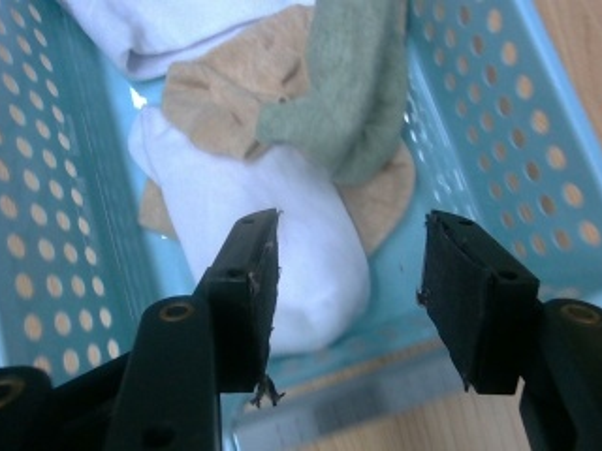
Estimate the camera's range to the tan sock at pixel (217,104). Give it in m. Reply in plain English. About 0.211 metres.
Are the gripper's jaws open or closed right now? The gripper's jaws are open.
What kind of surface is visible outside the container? A light wood-grain surface
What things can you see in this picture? I can see white, tan and green socks, a blue basket with holes in its sides, and a black gripper.
